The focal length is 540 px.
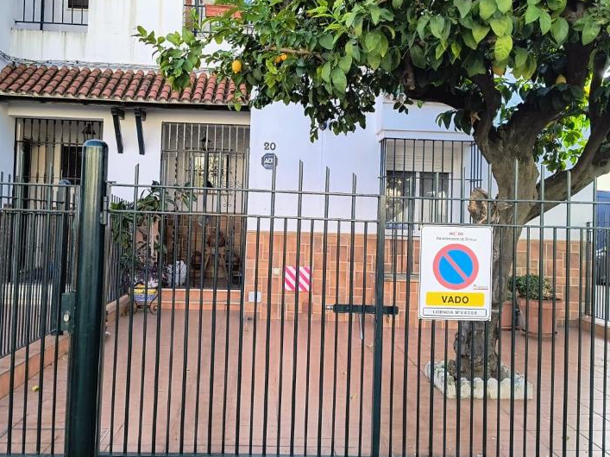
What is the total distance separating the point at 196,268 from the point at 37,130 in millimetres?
4070

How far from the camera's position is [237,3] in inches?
184

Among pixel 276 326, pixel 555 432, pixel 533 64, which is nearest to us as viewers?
pixel 533 64

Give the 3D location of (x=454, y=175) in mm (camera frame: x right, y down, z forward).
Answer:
(2723, -975, 9998)

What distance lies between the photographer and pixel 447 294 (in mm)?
3807

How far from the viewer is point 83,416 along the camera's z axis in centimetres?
341

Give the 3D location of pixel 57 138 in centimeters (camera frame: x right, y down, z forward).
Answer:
(-482, -176, 1044)

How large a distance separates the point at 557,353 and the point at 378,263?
5.54 metres

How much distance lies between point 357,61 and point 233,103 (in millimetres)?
1992

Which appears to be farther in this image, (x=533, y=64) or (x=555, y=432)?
(x=555, y=432)

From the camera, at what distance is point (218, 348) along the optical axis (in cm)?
704

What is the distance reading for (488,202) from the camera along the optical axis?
12.5 ft

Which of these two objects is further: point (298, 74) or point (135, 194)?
point (298, 74)

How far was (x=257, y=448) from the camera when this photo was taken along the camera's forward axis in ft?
14.5

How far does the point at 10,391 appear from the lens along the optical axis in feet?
11.3

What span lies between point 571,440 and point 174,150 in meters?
8.06

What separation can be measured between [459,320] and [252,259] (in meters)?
5.94

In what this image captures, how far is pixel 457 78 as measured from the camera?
5508 millimetres

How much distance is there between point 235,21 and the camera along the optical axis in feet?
16.7

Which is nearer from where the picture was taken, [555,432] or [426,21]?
[426,21]

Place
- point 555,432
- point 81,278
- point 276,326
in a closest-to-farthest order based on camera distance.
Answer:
point 81,278 < point 555,432 < point 276,326

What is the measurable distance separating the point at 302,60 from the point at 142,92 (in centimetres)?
557

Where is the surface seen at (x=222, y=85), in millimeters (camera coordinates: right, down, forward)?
(-1561, -2687, 10135)
